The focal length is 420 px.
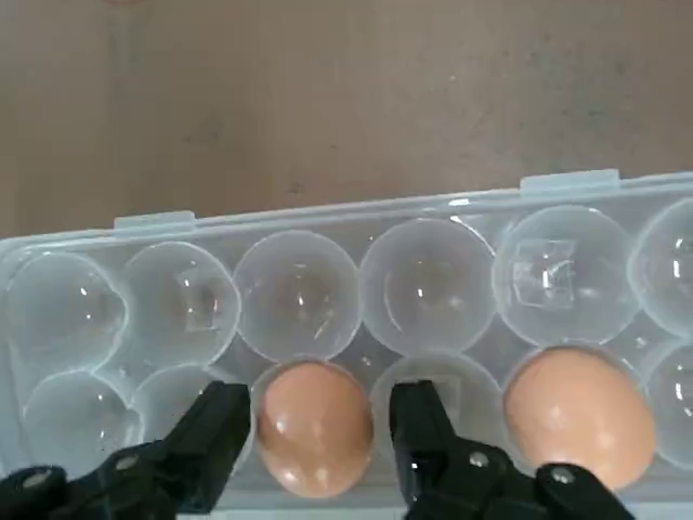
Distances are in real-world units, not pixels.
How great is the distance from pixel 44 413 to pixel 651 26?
288mm

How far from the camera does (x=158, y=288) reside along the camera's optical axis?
0.557 ft

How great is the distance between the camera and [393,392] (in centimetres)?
12.8

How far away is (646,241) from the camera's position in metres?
0.14

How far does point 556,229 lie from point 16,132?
23.5 cm

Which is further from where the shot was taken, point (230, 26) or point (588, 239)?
point (230, 26)

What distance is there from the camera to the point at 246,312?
0.530ft

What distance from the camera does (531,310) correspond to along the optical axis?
154 mm

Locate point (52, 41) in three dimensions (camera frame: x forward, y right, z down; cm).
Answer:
(18.6, -13.3, -10.0)

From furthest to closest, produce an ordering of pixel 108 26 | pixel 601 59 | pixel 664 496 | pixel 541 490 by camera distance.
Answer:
pixel 108 26 → pixel 601 59 → pixel 664 496 → pixel 541 490

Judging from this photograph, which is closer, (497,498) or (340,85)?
(497,498)

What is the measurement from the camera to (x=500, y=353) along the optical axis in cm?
15.1

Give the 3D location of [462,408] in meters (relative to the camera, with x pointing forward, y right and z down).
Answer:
(0.165, 0.045, 0.057)

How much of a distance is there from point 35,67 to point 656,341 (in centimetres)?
27.9

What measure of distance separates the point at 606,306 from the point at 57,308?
21.7 centimetres

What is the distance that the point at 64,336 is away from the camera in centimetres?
17.6

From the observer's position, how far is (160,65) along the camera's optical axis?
18.2 centimetres

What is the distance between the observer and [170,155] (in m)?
0.18

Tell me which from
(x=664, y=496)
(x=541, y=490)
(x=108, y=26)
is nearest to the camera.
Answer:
(x=541, y=490)

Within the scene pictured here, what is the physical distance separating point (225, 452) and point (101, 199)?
0.14 meters

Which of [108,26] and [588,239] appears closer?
[588,239]

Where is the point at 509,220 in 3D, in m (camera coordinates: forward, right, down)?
(0.144, 0.055, -0.015)

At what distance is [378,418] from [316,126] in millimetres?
121
